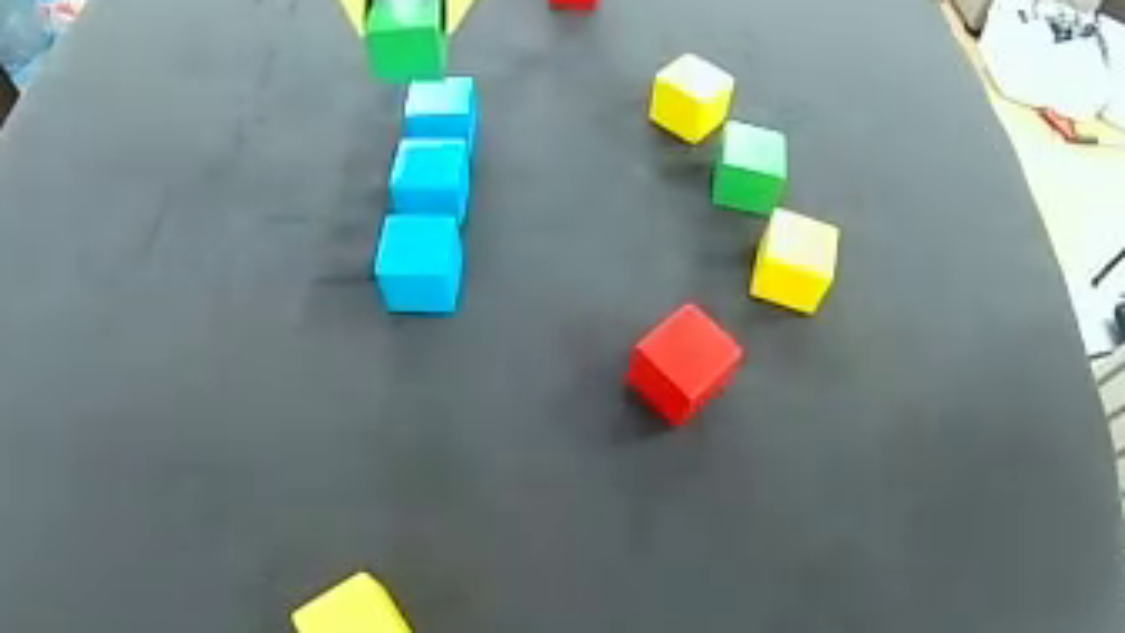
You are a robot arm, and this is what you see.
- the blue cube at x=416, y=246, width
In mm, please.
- ~35 mm
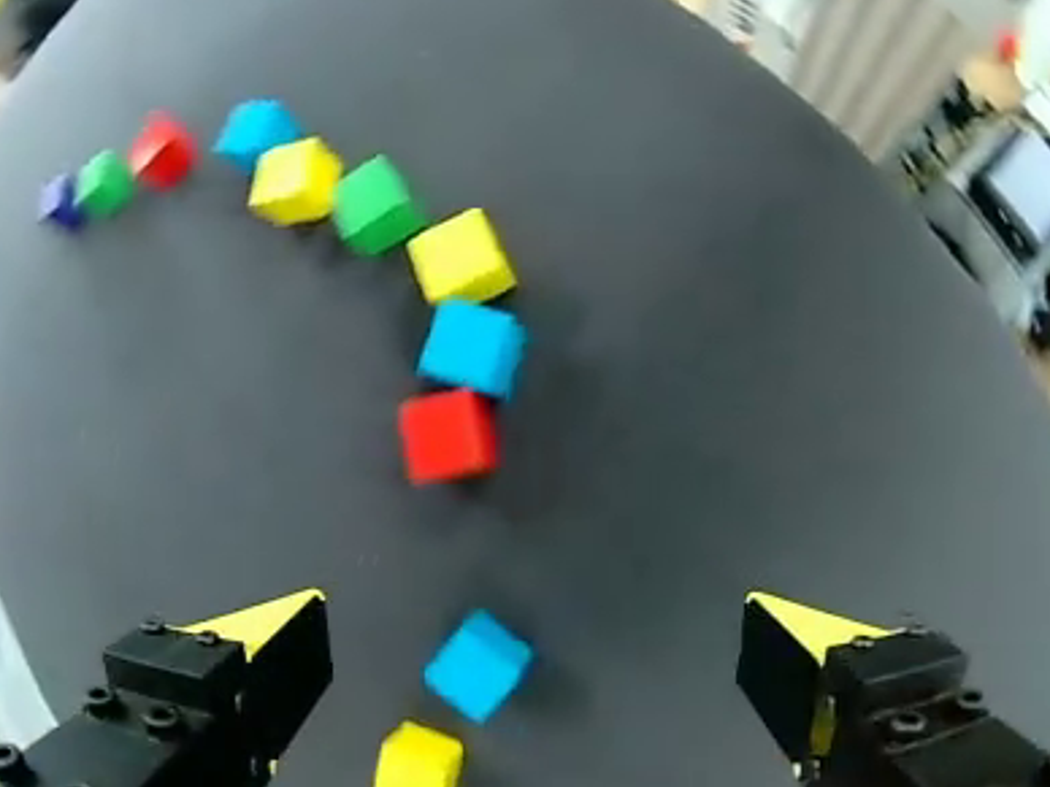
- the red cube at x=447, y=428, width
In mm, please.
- ~36 mm
